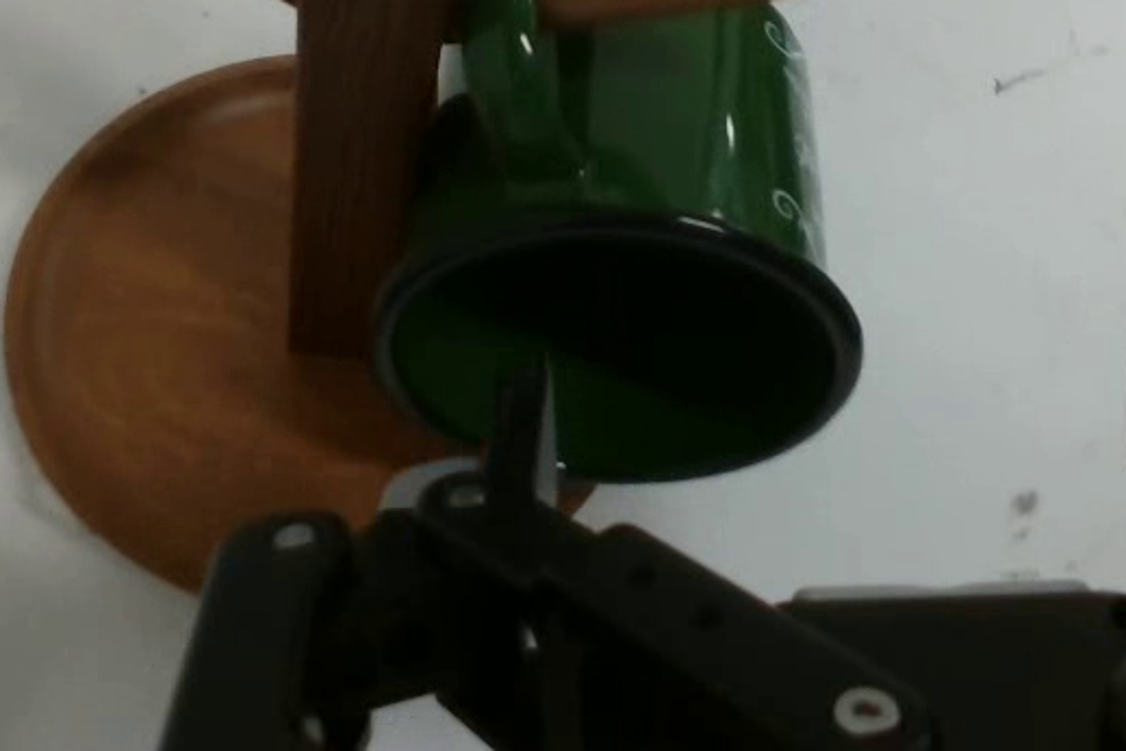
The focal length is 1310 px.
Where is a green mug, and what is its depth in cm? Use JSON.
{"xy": [615, 209], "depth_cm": 20.6}
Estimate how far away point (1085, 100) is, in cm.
43.1
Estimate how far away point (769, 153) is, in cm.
22.9
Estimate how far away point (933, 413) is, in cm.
35.8
